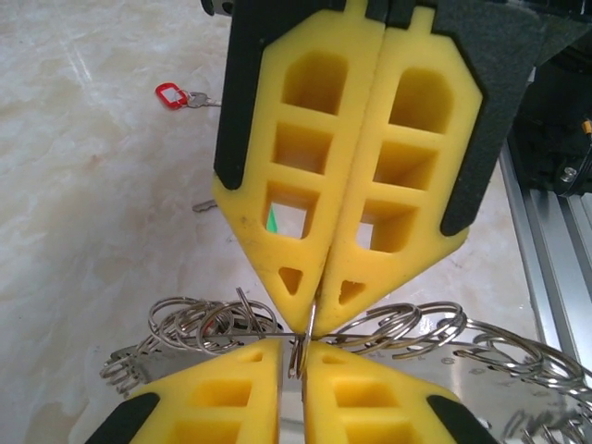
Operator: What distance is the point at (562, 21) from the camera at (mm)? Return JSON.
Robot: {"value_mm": 84}
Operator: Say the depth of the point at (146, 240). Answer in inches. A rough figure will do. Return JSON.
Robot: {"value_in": 11}
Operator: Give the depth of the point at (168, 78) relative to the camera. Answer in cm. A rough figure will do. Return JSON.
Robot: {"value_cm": 40}
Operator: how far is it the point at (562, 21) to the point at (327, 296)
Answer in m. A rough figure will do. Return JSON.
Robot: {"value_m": 0.08}
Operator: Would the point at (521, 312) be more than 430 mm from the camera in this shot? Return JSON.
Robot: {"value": false}
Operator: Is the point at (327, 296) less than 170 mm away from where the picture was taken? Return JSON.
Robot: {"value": true}
